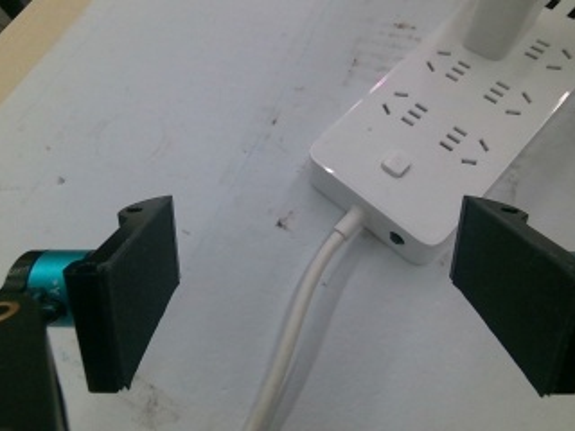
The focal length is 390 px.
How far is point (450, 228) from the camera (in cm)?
19.1
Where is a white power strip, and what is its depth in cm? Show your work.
Location: (424, 144)
Edge pixels: (420, 47), (529, 139)
Size in the image = sqrt((529 - 420)^2 + (139 - 47)^2) = 143 px
Real size: about 8.4 cm
Depth = focal length * real size / size in the image = 390 * 8.4 / 143 = 22.9 cm
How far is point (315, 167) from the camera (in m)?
0.219
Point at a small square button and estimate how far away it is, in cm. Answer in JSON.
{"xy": [396, 166], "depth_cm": 20.5}
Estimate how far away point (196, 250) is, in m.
0.232
